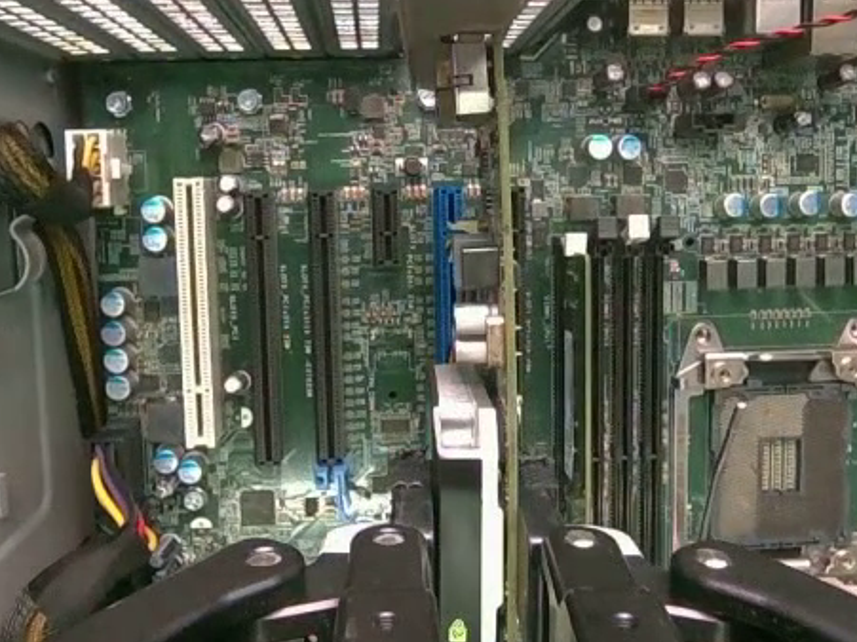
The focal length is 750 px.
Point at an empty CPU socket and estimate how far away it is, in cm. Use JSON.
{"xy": [780, 454], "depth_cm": 26.2}
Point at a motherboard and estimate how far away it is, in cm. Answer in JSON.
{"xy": [312, 169], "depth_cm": 24.6}
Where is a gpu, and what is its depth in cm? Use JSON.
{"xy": [468, 420], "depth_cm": 13.8}
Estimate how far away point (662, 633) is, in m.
0.082
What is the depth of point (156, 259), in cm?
24.0
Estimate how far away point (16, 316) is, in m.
0.206
